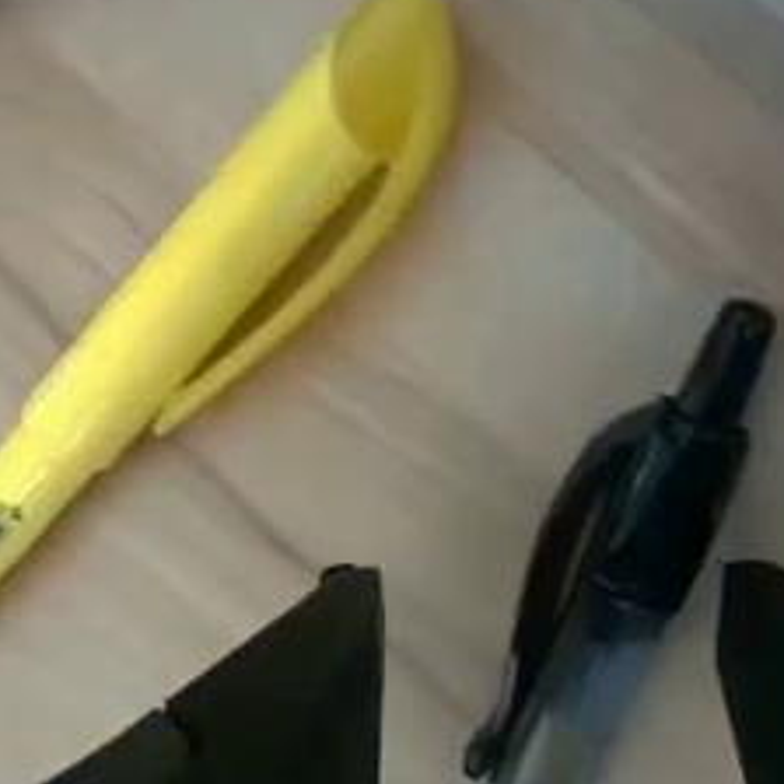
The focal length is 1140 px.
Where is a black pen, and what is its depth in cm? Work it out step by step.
Position in the image: (638, 502)
Opposite edges: (512, 642), (632, 700)
Span in pixels = √((632 − 512)² + (700 − 642)²) = 133 px
Real span ≈ 1.3 cm
Depth = focal length × real span / span in pixels = 1140 × 1.3 / 133 = 11.1 cm
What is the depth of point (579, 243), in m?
0.12
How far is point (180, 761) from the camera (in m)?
0.07
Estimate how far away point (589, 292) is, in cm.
11.5
